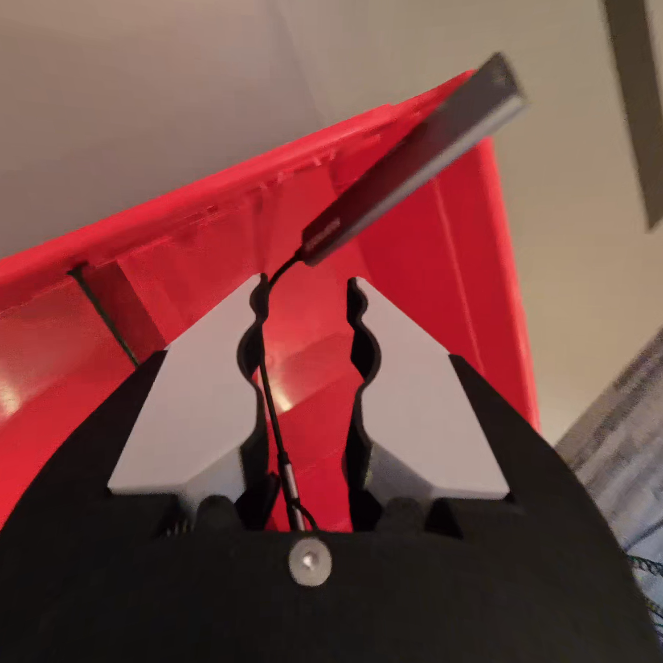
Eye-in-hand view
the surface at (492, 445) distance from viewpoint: 7.4 centimeters
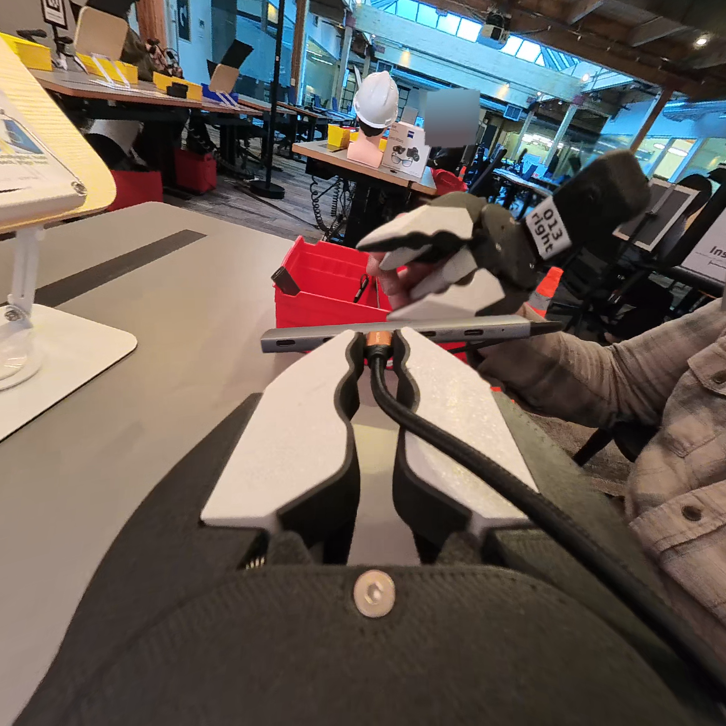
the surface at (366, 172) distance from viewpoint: 166.6 centimeters
